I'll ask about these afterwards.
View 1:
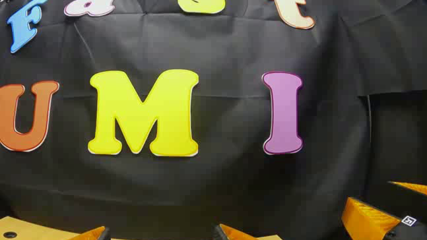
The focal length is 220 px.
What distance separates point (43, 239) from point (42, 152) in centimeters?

35.3 cm

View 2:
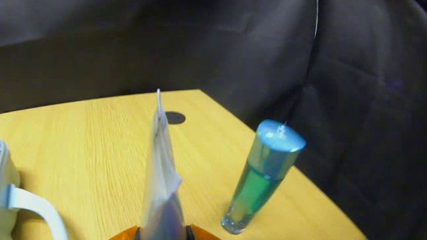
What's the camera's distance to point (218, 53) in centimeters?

52.6 cm

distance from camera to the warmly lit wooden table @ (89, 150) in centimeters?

27.4 cm

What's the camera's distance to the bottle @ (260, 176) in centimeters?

14.4 cm

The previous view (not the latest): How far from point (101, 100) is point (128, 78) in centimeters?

11.5 cm

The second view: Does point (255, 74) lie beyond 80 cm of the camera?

no

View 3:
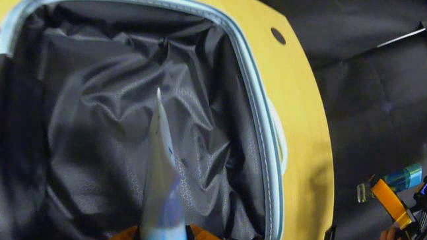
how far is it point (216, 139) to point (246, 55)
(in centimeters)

10.6 cm

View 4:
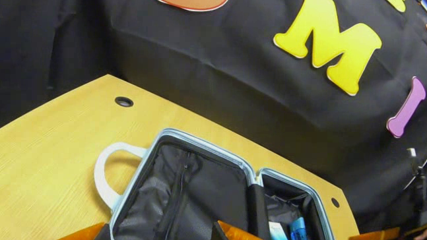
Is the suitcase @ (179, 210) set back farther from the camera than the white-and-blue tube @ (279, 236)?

no

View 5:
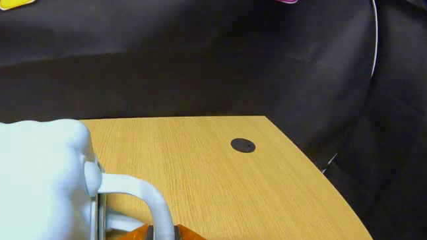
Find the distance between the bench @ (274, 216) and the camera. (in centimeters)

26.3 cm

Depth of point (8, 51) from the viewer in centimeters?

26.9 cm

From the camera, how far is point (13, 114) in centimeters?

34.0 cm

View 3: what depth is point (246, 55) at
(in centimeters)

19.9 cm

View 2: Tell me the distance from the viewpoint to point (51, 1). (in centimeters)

26.0 cm

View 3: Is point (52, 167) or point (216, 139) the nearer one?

point (52, 167)

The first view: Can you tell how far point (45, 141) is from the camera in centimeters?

52.8 cm

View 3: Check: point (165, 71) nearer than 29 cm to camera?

yes

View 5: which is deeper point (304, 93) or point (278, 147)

point (304, 93)

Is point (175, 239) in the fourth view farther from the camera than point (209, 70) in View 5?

no

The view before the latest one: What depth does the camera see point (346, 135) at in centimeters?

67.7 cm

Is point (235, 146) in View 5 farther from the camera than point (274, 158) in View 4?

no

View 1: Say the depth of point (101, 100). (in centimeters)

58.2 cm

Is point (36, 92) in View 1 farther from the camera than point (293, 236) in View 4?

yes

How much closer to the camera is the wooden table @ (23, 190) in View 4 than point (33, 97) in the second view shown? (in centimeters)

15.8 cm

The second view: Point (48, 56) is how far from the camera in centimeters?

31.6 cm

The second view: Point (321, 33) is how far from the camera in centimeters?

53.5 cm

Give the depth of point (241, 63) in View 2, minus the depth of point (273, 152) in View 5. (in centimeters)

14.9 cm

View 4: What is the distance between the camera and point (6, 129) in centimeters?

22.5 cm

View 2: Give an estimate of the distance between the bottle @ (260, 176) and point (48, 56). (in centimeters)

45.3 cm

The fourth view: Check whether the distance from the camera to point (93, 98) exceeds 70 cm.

no

